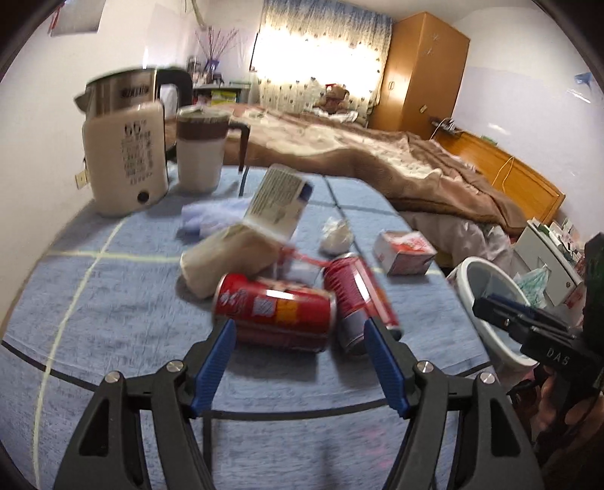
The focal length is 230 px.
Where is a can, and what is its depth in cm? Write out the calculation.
Pixel: (275, 313)
Endpoints: (213, 303), (335, 323)
Size in the image = √((335 − 213)² + (323 − 303)²) = 124 px
Real size ≈ 8.6 cm
Distance from the camera = focal length × real size ÷ size in the image = 230 × 8.6 ÷ 124 = 16.0 cm
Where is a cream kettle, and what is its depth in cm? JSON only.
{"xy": [122, 130], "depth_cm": 20.1}
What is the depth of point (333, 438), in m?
0.128
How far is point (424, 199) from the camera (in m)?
0.629
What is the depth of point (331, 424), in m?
0.136
